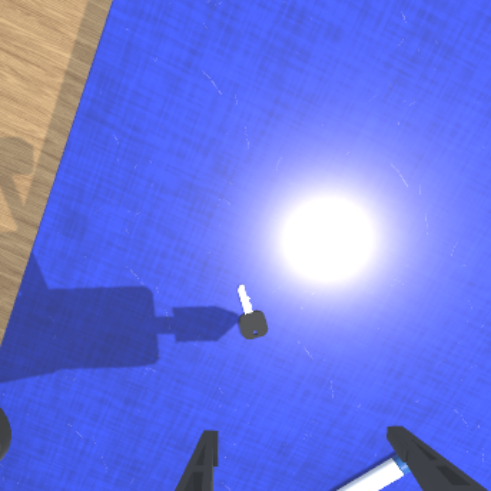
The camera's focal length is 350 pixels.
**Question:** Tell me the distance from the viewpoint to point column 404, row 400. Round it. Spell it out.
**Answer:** thirteen inches

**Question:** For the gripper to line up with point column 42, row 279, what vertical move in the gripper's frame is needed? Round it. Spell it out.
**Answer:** up by one inch

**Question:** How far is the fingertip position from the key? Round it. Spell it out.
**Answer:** six inches

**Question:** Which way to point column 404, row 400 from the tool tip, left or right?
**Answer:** right

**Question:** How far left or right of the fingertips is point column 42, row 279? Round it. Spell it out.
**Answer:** left by seven inches

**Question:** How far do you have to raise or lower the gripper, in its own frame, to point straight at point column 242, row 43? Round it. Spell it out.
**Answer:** up by eight inches

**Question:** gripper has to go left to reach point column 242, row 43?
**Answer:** yes

